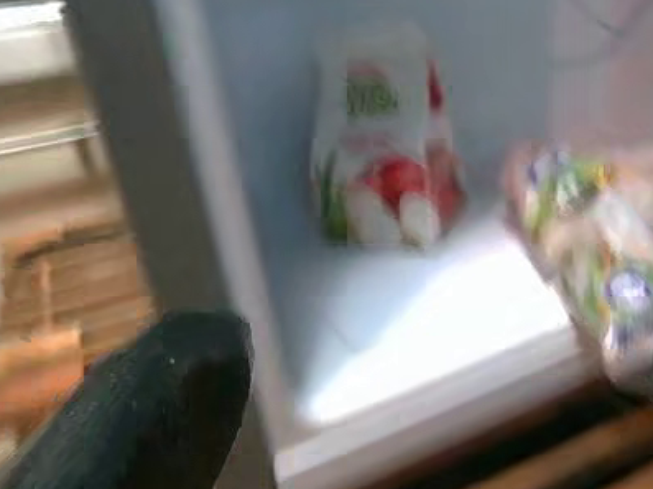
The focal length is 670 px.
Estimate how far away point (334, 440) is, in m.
0.270
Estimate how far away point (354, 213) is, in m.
0.371
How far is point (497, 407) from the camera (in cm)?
30.2
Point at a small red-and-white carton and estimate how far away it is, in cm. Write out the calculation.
Pixel: (375, 139)
Edges: (386, 22), (386, 249)
Size in the image = 249 - 22 = 227 px
Actual size ≈ 12.1 cm
Depth = focal length * actual size / size in the image = 670 * 12.1 / 227 = 35.7 cm
